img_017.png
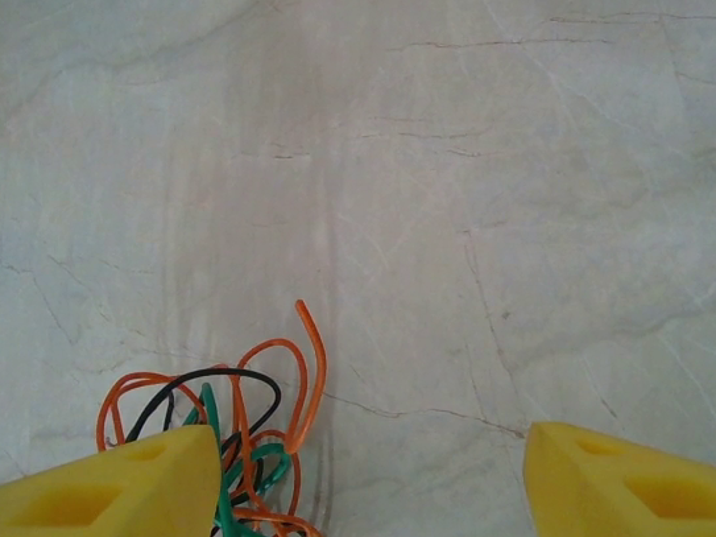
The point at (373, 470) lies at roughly 6 inches from the camera.
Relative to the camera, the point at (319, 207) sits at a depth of 7 inches.
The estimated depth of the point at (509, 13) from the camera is 6 inches.
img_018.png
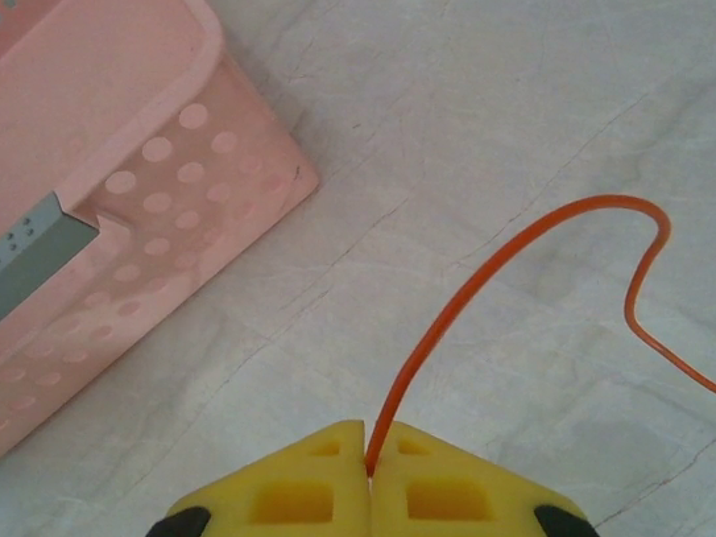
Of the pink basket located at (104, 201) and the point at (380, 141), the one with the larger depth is the point at (380, 141).
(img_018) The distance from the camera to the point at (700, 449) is 5 inches.
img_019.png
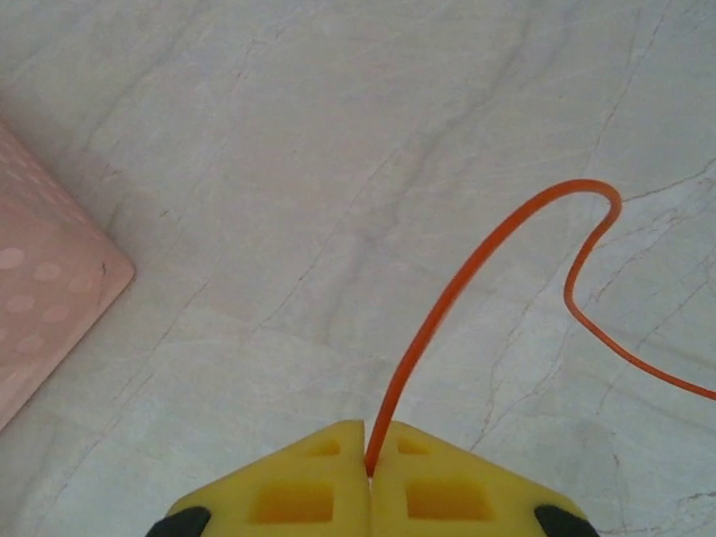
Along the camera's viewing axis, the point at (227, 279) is 8 inches out.
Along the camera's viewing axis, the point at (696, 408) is 6 inches out.
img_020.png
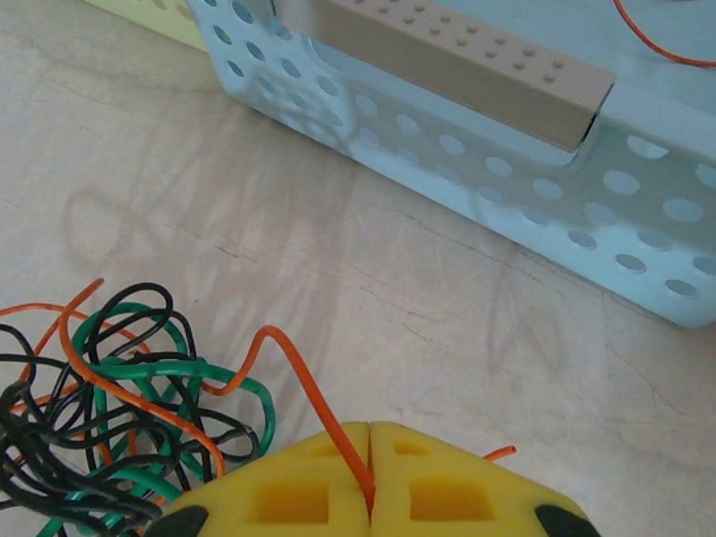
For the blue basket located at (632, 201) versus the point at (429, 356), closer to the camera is the blue basket located at (632, 201).
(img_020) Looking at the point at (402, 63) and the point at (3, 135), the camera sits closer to the point at (402, 63).
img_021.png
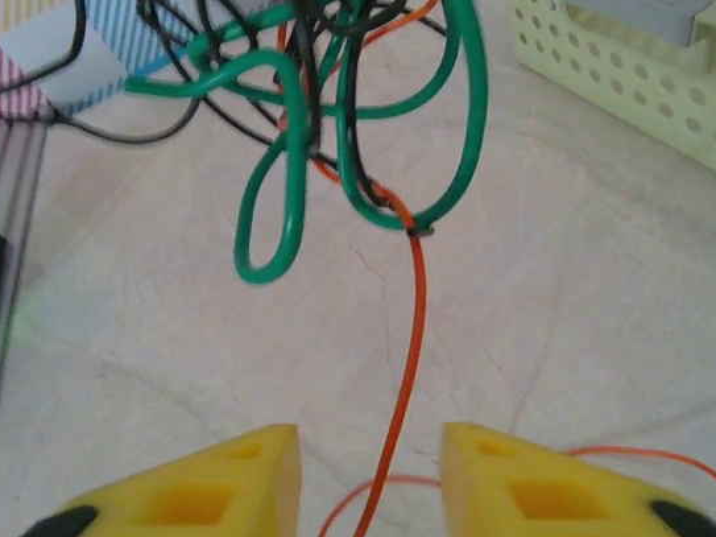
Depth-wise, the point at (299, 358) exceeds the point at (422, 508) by 2 inches.
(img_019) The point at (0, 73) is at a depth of 12 inches.
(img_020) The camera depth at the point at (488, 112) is 4 inches.
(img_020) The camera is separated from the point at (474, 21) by 4 inches.
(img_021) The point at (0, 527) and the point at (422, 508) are 8 inches apart.
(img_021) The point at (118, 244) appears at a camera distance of 14 inches.
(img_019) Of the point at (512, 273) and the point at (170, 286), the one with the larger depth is the point at (170, 286).
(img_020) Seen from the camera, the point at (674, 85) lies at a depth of 8 inches.
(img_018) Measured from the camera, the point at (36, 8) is 13 inches away.
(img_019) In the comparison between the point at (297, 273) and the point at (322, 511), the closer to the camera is the point at (322, 511).
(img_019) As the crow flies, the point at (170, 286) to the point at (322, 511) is 6 inches.
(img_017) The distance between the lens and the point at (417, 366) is 6 inches.
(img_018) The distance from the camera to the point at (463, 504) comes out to 3 inches.
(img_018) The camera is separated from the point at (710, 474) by 5 inches.
